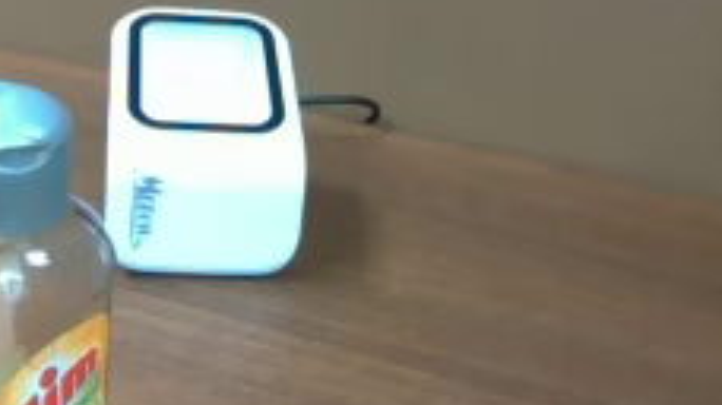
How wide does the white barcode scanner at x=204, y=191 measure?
Somewhere near 87mm.
